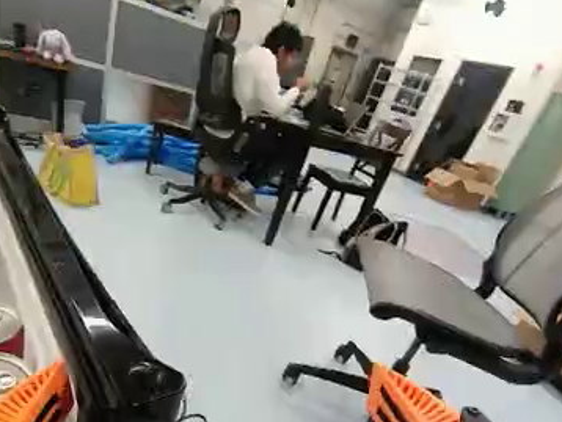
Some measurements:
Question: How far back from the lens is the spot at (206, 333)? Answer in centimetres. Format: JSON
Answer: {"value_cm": 145.1}

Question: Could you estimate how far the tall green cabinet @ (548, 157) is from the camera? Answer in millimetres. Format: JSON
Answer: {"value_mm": 6687}

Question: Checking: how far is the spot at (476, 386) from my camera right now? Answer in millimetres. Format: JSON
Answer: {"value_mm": 1769}

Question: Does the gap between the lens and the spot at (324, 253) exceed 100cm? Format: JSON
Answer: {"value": true}

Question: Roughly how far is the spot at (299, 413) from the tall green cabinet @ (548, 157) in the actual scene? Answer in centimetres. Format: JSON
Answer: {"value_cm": 692.3}

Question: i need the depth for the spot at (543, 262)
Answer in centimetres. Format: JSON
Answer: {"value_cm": 116.5}

